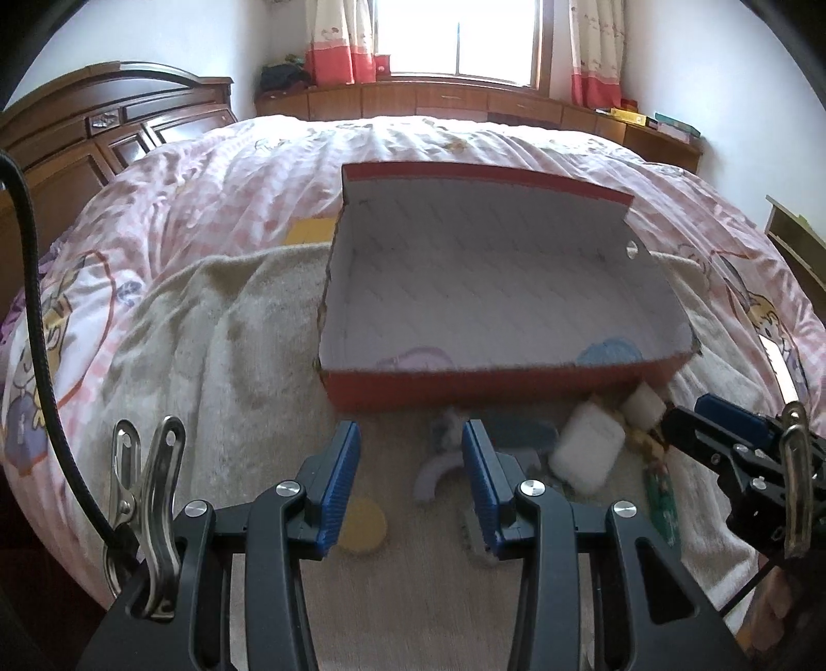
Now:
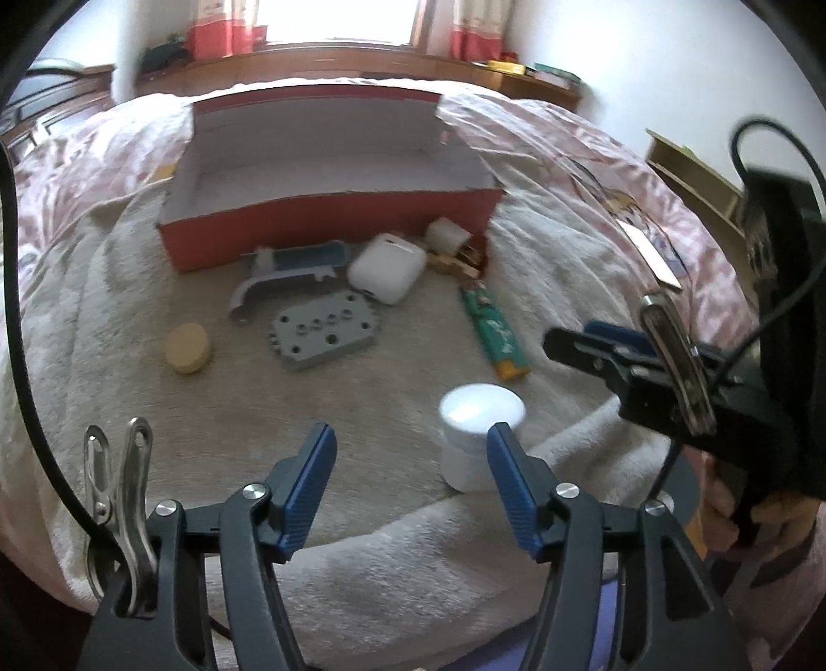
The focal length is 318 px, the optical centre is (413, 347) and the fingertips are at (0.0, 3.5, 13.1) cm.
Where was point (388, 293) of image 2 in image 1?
[589, 485]
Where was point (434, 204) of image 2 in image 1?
[641, 370]
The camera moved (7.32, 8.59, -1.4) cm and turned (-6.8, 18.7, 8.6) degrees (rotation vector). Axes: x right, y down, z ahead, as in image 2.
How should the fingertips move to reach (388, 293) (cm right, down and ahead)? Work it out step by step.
Same point in image 1: (589, 485)
Lens distortion: too large to triangulate
Estimated depth ≈ 20.2 cm
Right of the camera = (x − centre x) × depth ÷ focal length = (388 − 413) × 20.2 ÷ 318 = -1.6 cm
Down from the camera = (y − centre y) × depth ÷ focal length = (293 − 347) × 20.2 ÷ 318 = -3.4 cm
Offset = (right, down, depth) − fingertips = (-1.6, -3.4, 20.2) − (0.0, 3.5, 13.1) = (-1.6, -6.9, 7.1) cm
Between the fingers? no
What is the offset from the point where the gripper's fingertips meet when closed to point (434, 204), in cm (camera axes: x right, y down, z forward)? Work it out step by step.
Same point in image 1: (641, 370)
Lens distortion: too large to triangulate
Estimated depth ≈ 23.0 cm
Right of the camera ≈ 1.6 cm
Down from the camera ≈ -11.2 cm
Offset = (right, down, depth) − fingertips = (1.6, -11.2, 23.0) − (0.0, 3.5, 13.1) = (1.6, -14.7, 9.9) cm
Between the fingers? no
